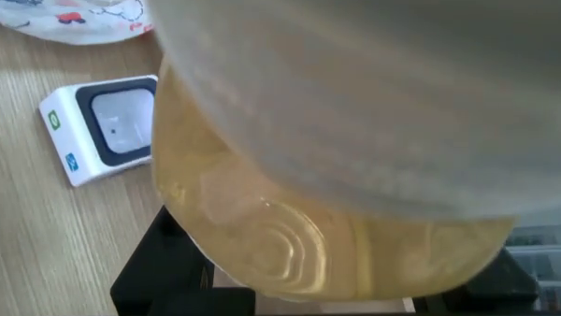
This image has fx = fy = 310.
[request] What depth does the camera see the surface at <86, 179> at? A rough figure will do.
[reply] Around 302 mm.
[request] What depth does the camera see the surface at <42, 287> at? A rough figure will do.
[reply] Around 284 mm.
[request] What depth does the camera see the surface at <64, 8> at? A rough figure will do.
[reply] Around 329 mm.
